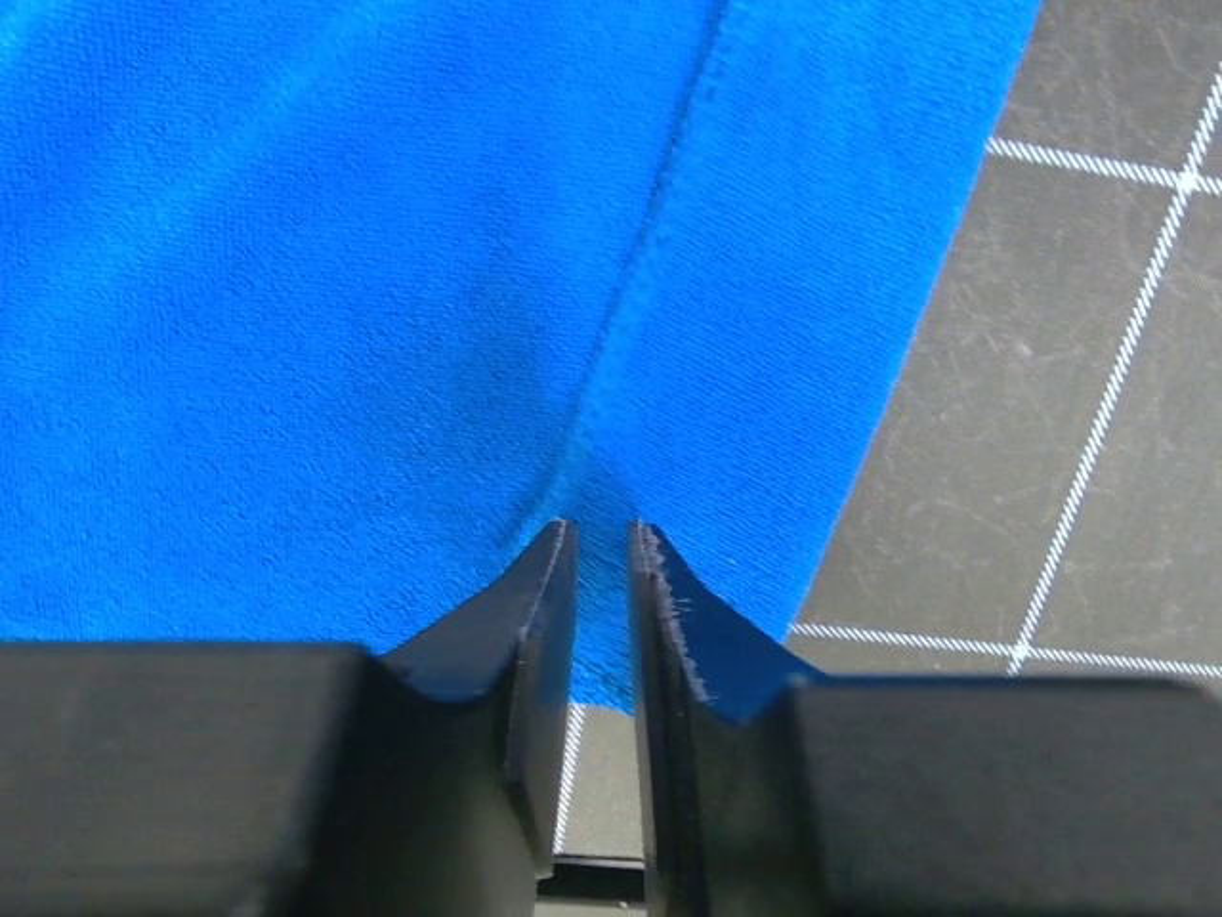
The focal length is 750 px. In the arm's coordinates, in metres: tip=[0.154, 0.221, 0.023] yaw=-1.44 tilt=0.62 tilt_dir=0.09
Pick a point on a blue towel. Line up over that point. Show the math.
Blue towel: at (384, 285)
Where the gripper would land: (599, 535)
Error right in the image: about -0.042 m
Error up in the image: about 0.050 m
Image right, in the arm's axes = (cos(yaw), sin(yaw)) = (cos(-1.44), sin(-1.44)) = (0.130, -0.991)
Image up, in the arm's axes = (-sin(yaw), cos(yaw)) = (0.991, 0.130)
Move = error right * image right + error up * image up = -0.042 * (0.130, -0.991) + 0.050 * (0.991, 0.130) = (0.044, 0.048) m
Goal = tip + move = (0.154, 0.221) + (0.044, 0.048) = (0.198, 0.269) m
Distance to move = sqrt(0.044^2 + 0.048^2) = 0.065 m
Lined up before moving (within 0.02 m)? 0.065 >= 0.02, so no
